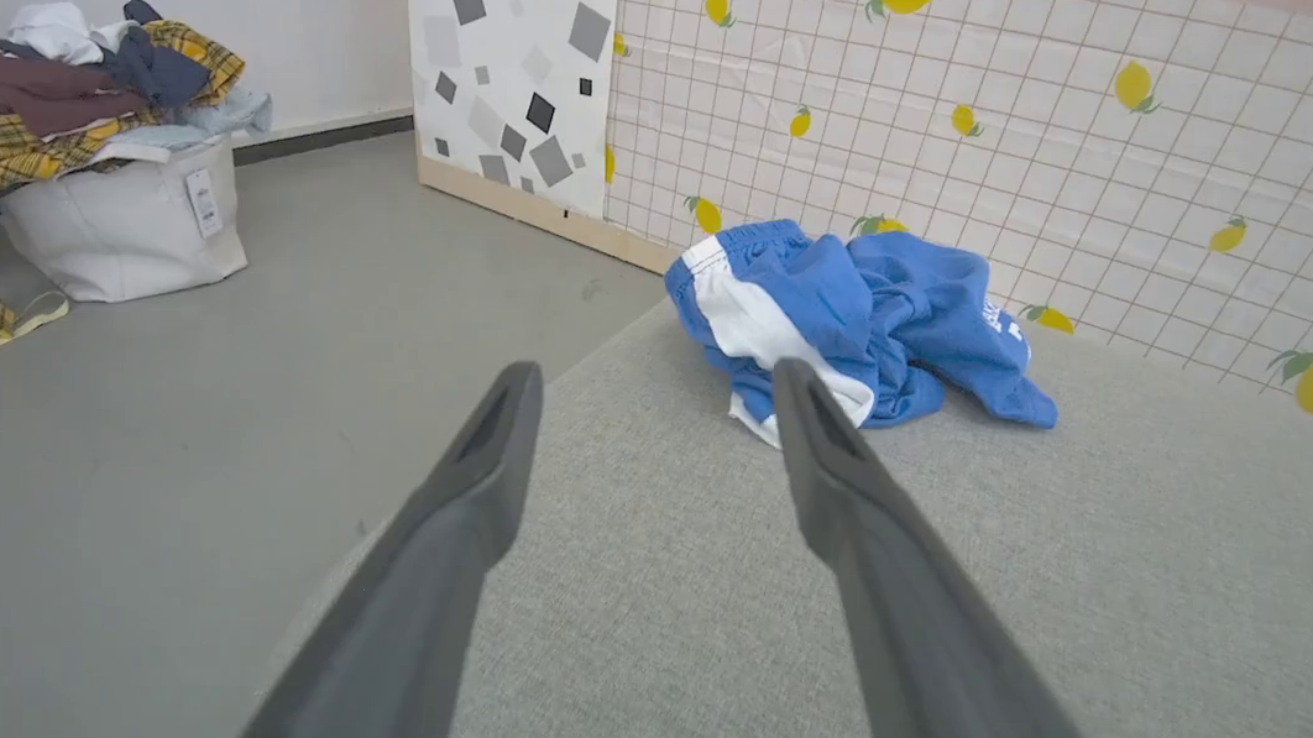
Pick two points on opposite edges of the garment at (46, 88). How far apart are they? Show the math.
Real size ≈ 10.6 cm
Opposite edges: (37, 136), (52, 61)
Apparent size = sqrt((52 - 37)^2 + (136 - 61)^2) = 76 px
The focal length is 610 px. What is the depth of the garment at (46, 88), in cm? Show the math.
Distance from the camera = focal length * real size / apparent size = 610 * 10.6 / 76 = 85.1 cm
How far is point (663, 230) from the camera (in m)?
1.192
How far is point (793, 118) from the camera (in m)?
0.977
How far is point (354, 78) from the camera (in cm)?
166.7
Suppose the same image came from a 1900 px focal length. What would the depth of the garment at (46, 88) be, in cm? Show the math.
Distance from the camera = focal length * real size / apparent size = 1900 * 10.6 / 76 = 265.0 cm
